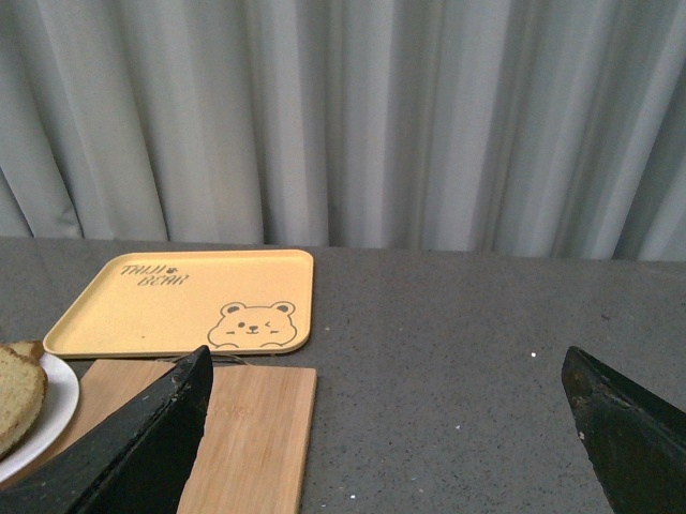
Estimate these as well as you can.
50 centimetres forward along the gripper axis — would that still leave it short of the bread at (23, 375)? (yes/no)

no

Which way, and how far, should the hand shift sideways to be centered on the white plate at (60, 401)? Round it. Write numbers in words.

left: twenty-nine centimetres

Is the cutting board at (249, 468) inside 66 centimetres of the manipulator's finger tips? (yes/no)

yes

